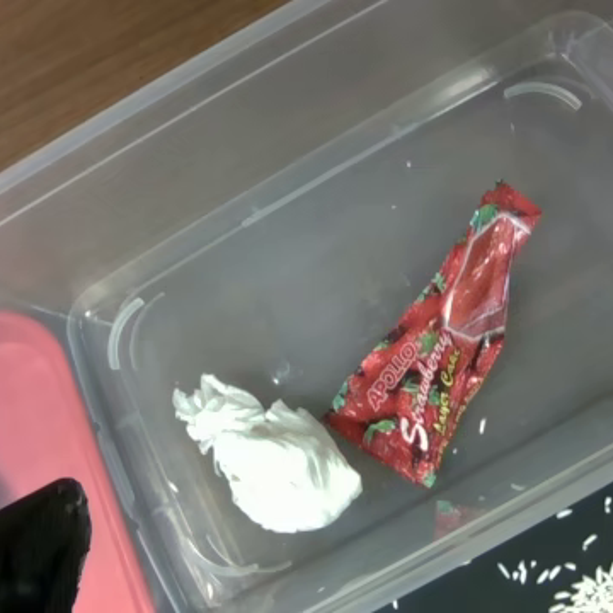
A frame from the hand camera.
Q: what depth is the red wrapper at <452, 341> at
A: around 9.6 in
Q: I'm curious how wide the napkin at <273, 460> is.
A: around 1.7 in
Q: The length of the napkin at <273, 460> is what?
A: around 3.1 in
Q: Let me check the distance from the napkin at <273, 460> to the red wrapper at <452, 341>.
A: around 3.6 in
